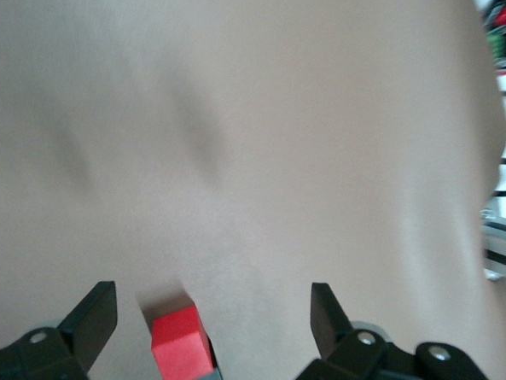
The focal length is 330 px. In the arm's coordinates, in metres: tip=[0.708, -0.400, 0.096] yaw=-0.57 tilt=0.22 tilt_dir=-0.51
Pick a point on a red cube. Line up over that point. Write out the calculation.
Red cube: at (180, 347)
Where the gripper would land: (195, 250)
Offset right in the image ~ -0.015 m
Offset up in the image ~ -0.057 m
Image right, in the arm's axes = (cos(yaw), sin(yaw)) = (cos(-0.57), sin(-0.57)) = (0.842, -0.540)
Image up, in the arm's axes = (-sin(yaw), cos(yaw)) = (0.540, 0.842)
Move = offset right * image right + offset up * image up = -0.015 * (0.842, -0.540) + (-0.057) * (0.540, 0.842) = (-0.043, -0.040) m
Goal = tip + move = (0.708, -0.400) + (-0.043, -0.040) = (0.665, -0.440) m
Length of the move = sqrt((-0.043)**2 + (-0.040)**2) = 0.059 m
Lined up before moving (within 0.02 m)? 0.059 >= 0.02, so no
